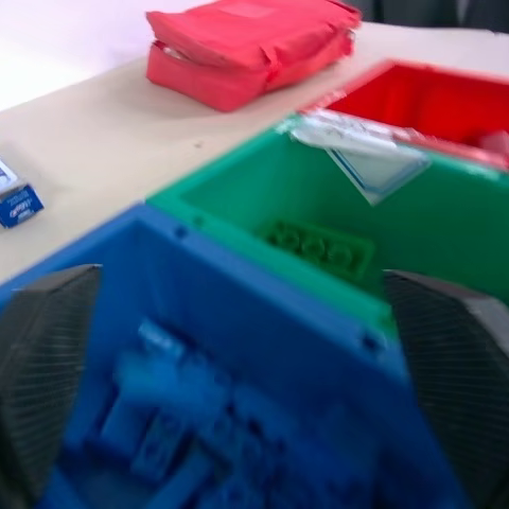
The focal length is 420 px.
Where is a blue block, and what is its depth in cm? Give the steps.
Location: (165, 434)
Edges: (143, 440), (174, 455)
Apparent size = √((174 - 143)² + (455 - 440)²) = 34 px
Real size ≈ 1.5 cm
Depth = focal length × real size / apparent size = 420 × 1.5 / 34 = 18.5 cm
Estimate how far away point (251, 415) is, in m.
0.186
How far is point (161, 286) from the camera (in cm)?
20.7
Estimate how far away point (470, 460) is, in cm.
6.9
